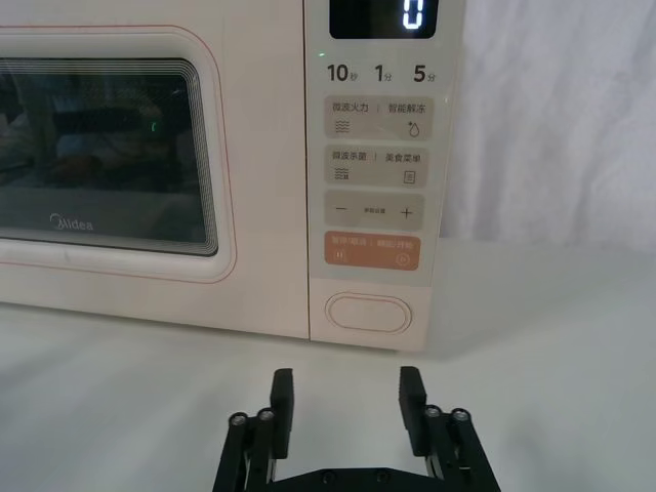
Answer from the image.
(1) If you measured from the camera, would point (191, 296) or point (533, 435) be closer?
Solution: point (533, 435)
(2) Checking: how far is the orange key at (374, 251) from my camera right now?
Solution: 249mm
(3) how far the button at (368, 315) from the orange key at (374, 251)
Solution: 47mm
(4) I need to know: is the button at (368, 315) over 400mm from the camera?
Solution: no
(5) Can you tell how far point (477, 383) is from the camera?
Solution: 270mm
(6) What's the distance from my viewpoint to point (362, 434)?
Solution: 233mm
